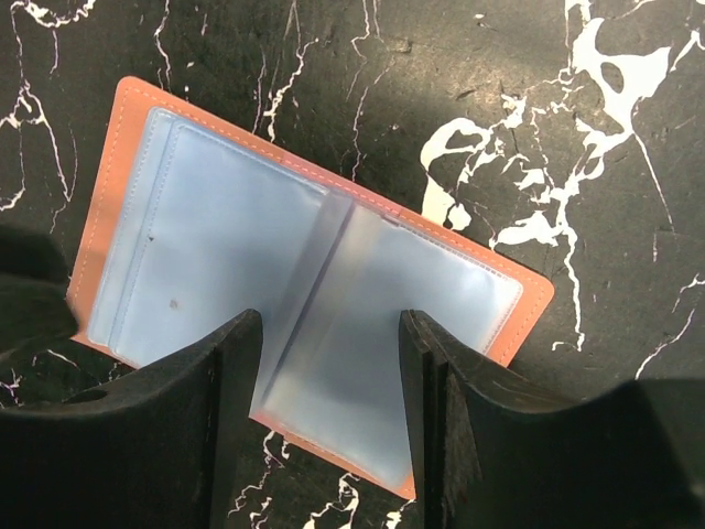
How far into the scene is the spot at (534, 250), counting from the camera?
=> 143 mm, roughly.
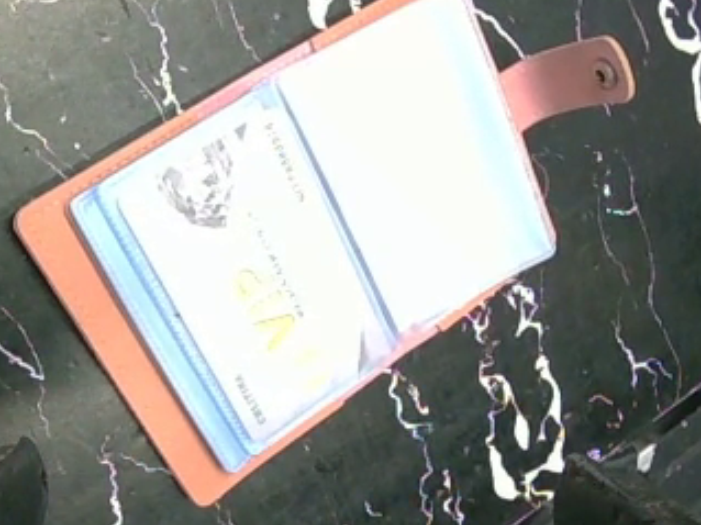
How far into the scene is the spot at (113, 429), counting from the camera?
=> 244 mm, roughly.
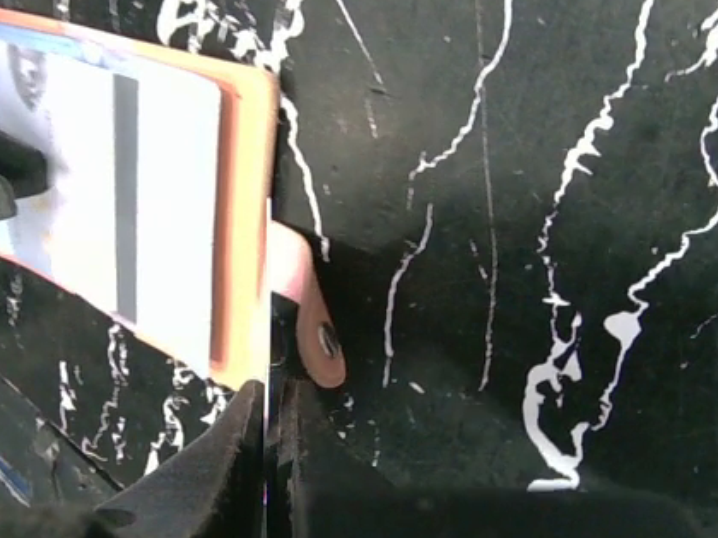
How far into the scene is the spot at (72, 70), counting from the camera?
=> 219 mm, roughly.
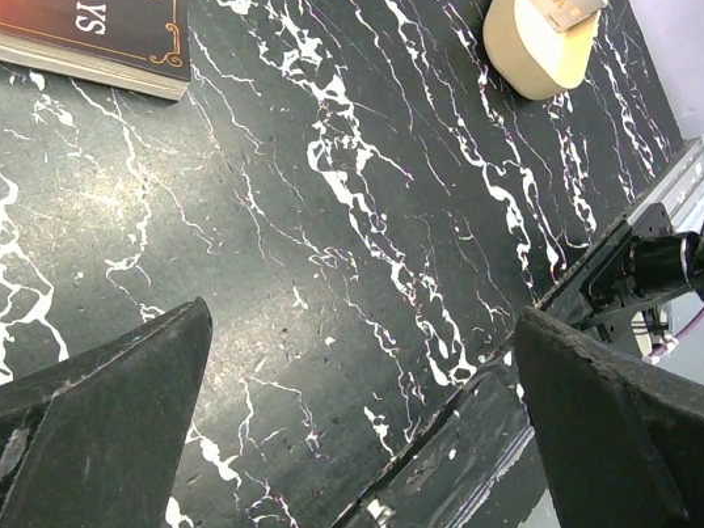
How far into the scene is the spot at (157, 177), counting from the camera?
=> 288 mm, roughly.
